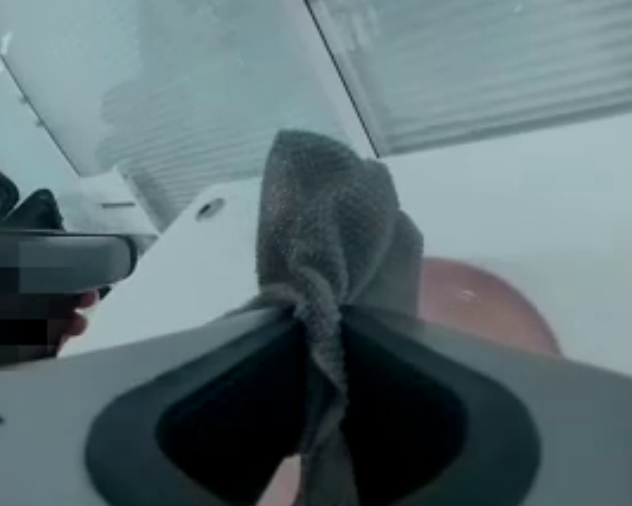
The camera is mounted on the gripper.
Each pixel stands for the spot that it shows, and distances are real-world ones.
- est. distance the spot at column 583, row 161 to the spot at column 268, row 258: 14 inches
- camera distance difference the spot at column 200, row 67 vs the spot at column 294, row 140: 17 inches
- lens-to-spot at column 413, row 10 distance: 14 inches
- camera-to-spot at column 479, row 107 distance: 17 inches
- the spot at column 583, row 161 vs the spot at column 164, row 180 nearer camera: the spot at column 583, row 161
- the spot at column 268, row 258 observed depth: 5 inches
